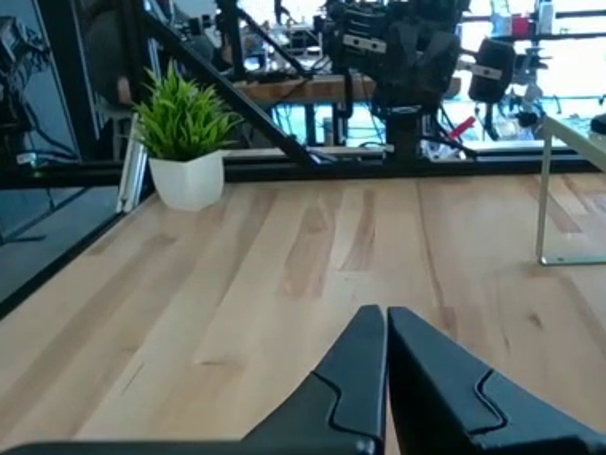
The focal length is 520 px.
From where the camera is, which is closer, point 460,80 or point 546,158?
point 546,158

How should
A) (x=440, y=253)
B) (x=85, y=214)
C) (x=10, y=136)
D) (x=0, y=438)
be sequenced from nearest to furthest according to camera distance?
1. (x=0, y=438)
2. (x=440, y=253)
3. (x=85, y=214)
4. (x=10, y=136)

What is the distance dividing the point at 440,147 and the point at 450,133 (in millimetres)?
25

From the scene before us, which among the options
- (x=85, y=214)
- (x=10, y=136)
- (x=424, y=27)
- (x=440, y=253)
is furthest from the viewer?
(x=10, y=136)

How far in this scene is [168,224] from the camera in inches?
25.57

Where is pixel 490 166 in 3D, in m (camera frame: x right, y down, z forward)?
(0.266, -0.086, 0.718)

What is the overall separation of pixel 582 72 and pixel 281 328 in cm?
355.5

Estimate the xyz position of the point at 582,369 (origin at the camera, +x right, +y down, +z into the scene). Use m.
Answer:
(0.189, 0.096, 0.332)

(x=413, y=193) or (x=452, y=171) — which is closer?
(x=413, y=193)

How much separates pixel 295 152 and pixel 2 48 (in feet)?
1.368

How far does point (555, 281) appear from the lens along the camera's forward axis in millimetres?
440

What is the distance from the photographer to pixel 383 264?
0.500 m

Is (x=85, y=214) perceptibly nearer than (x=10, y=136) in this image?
Yes

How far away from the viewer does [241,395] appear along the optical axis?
34.5cm

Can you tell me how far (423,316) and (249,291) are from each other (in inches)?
6.29

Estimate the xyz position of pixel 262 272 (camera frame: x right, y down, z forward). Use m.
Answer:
(-0.038, 0.044, 0.508)

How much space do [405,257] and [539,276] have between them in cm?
12.7

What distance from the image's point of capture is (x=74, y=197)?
826mm

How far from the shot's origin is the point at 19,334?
441mm

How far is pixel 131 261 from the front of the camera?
55.8cm

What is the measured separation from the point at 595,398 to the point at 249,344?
0.242 m

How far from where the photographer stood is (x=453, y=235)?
0.548 m

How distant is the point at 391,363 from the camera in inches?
3.47
